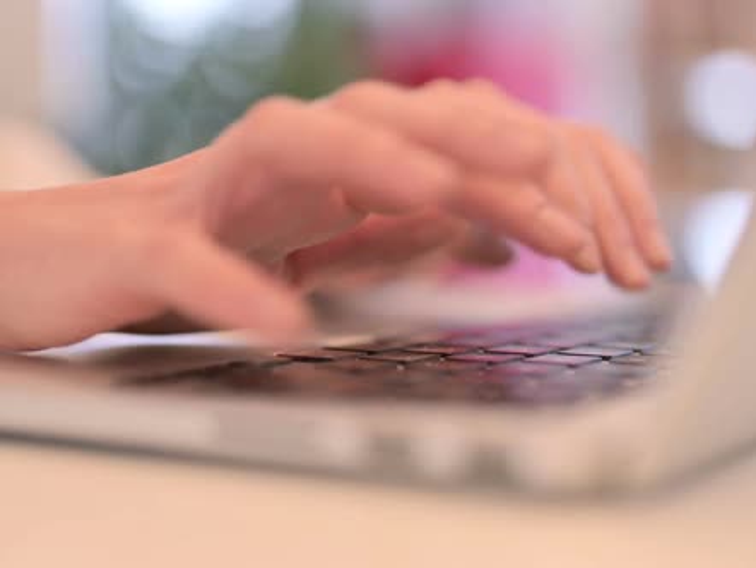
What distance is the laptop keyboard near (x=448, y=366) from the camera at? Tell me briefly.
It's about 36.2 centimeters away.
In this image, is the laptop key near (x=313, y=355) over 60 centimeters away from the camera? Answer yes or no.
no
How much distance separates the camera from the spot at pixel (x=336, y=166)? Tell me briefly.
32.0 centimeters.
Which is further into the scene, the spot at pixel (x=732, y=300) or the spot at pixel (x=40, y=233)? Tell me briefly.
It would be the spot at pixel (x=40, y=233).
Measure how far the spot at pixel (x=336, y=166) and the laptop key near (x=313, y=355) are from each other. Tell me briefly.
I get 8.1 centimeters.
